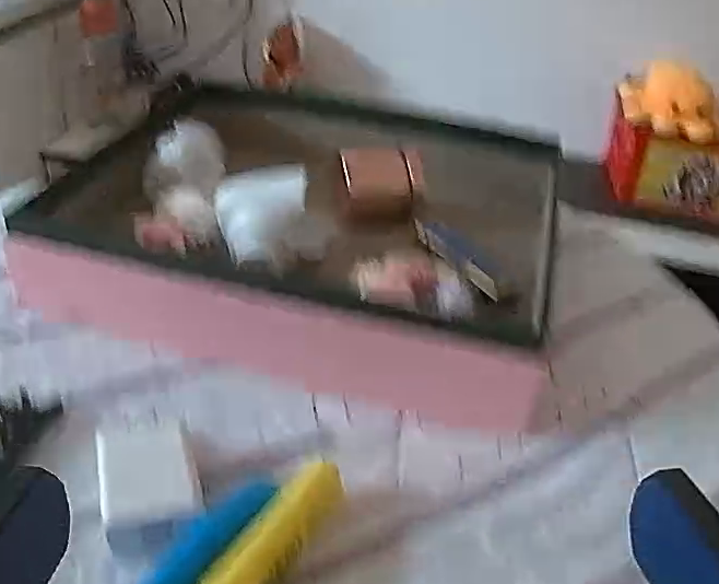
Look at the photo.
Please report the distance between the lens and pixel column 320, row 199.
I'd say 460 millimetres.

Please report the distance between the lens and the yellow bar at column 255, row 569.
I'd say 213 millimetres.

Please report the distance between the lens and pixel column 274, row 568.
I'd say 219 millimetres.

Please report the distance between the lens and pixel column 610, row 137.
I'd say 1324 millimetres.

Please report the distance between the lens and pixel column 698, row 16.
I'd say 1174 millimetres.

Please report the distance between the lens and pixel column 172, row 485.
I'd say 238 millimetres.

